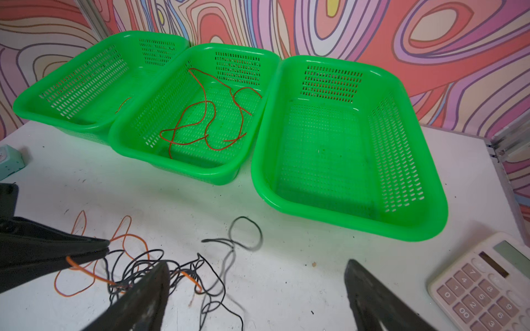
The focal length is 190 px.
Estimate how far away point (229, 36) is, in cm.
51.8
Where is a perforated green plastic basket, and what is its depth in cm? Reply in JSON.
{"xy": [343, 164], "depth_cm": 38.8}
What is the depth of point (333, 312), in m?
0.262
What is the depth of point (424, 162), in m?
0.279
